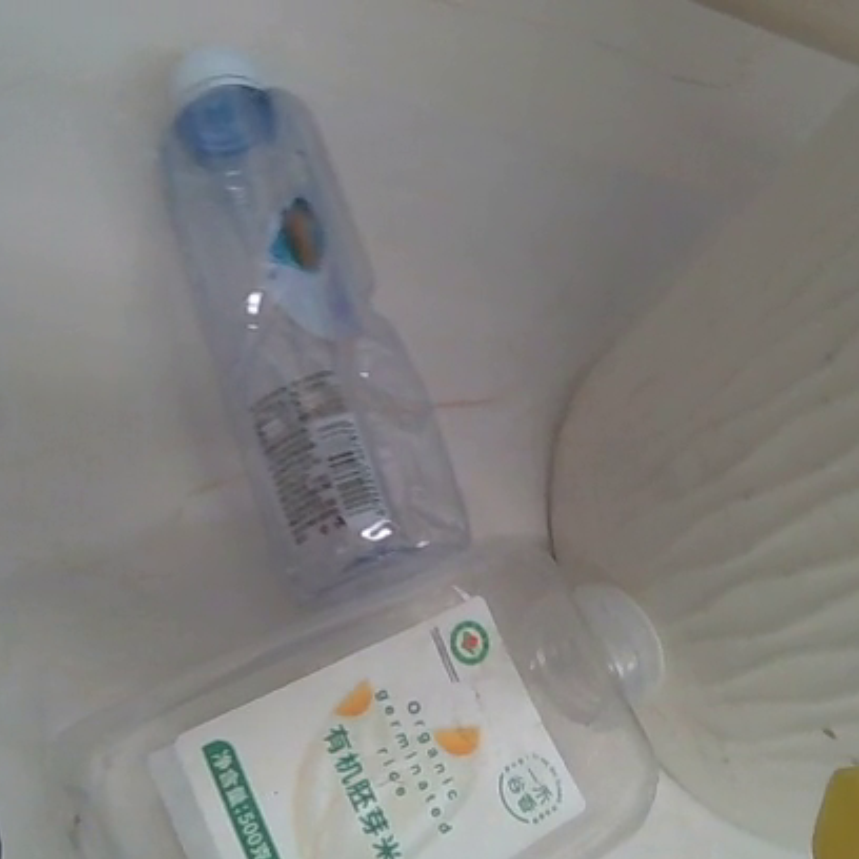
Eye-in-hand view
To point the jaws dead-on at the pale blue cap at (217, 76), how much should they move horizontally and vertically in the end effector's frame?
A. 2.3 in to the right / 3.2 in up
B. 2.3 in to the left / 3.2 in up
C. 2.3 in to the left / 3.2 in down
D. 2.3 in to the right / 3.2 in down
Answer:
B
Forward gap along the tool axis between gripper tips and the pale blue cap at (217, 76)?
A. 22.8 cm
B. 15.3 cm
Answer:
A
